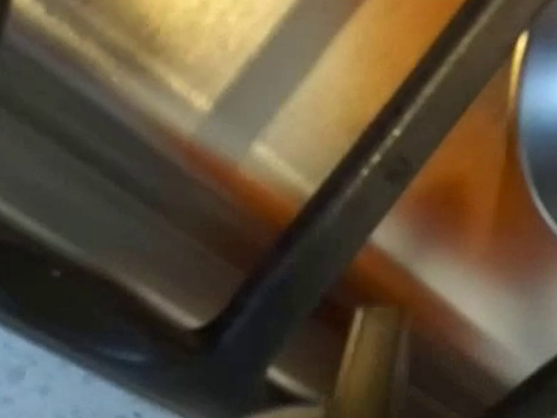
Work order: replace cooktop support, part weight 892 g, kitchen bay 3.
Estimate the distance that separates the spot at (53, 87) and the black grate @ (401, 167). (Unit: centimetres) 7.4
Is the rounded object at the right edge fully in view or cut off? It is cut off by the edge of the photo.
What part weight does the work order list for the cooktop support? The work order lists a part weight of 892 g.
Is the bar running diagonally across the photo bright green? No, it's black.
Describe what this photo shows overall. This is a blurry close-up of what looks like a stovetop, with a dark bar crossing diagonally over a shiny surface full of orange, gold and white reflections. Part of a rounded, bluish-grey object shows at the right edge. A pale, speckled surface is visible in the lower left corner.
